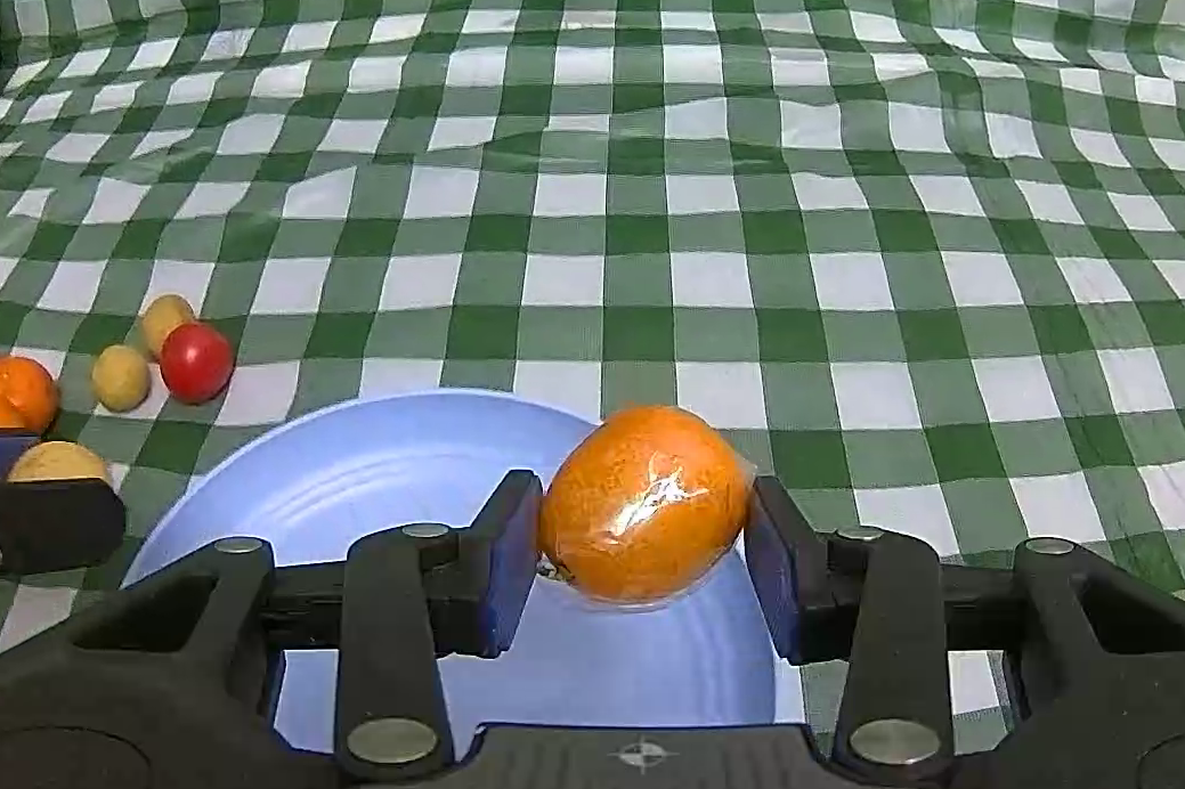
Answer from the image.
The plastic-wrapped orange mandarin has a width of 35 mm.
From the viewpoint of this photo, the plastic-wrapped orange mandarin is 132 mm away.
